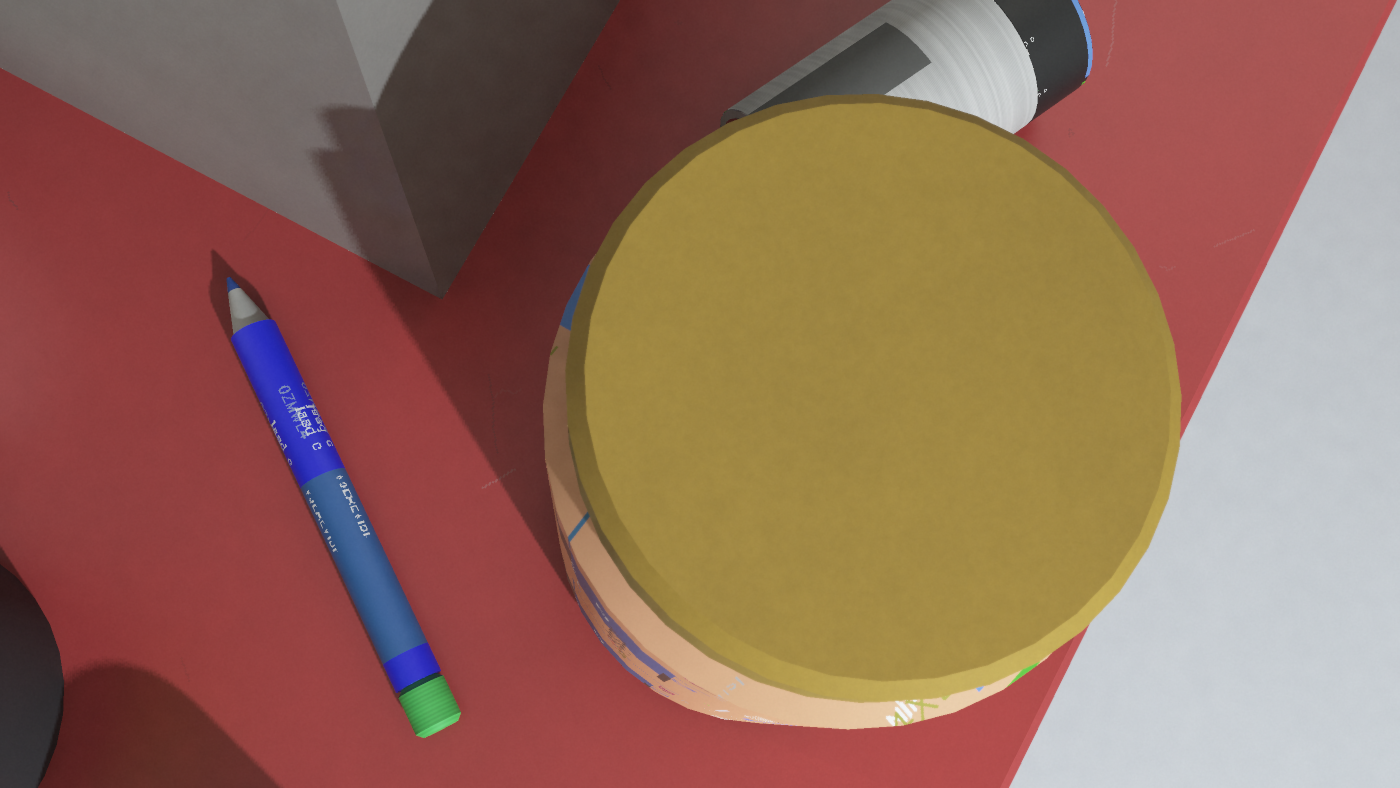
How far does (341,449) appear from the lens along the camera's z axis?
0.829ft

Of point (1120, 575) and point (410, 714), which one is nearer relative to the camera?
point (1120, 575)

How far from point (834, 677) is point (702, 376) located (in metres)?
0.033

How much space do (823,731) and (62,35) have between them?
170mm

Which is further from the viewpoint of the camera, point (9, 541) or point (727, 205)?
point (9, 541)

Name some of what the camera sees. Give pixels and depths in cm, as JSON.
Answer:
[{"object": "jar", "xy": [856, 416], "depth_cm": 14.6}]

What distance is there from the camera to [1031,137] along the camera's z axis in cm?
27.7

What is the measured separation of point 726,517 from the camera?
14.3 cm

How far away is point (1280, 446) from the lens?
36.93 inches

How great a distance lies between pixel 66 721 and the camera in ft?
0.784

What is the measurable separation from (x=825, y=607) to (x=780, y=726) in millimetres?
112

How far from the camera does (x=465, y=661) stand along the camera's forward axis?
0.808 ft

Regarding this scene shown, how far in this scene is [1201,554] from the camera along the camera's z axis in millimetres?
918

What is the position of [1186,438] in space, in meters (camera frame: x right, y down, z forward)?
(0.323, 0.030, 0.934)

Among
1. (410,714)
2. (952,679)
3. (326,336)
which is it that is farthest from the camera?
(326,336)

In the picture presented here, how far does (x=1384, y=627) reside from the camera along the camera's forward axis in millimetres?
916

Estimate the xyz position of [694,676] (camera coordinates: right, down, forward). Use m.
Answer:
(-0.001, 0.032, 0.158)

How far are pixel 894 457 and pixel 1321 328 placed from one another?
0.909 metres
